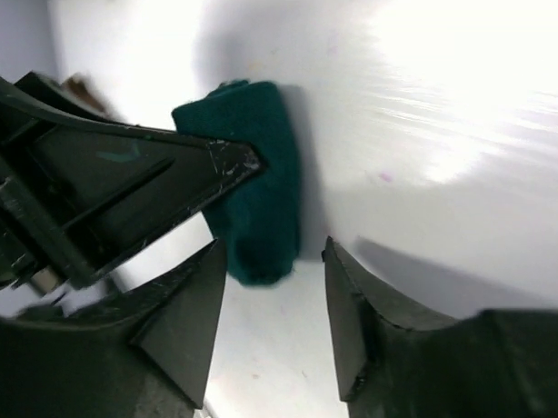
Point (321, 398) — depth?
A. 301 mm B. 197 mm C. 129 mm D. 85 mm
B. 197 mm
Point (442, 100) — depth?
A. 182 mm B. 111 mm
B. 111 mm
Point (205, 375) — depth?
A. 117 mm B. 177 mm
A. 117 mm
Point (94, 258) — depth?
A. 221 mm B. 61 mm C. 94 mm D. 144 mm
D. 144 mm
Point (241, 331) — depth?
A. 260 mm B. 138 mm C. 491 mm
A. 260 mm
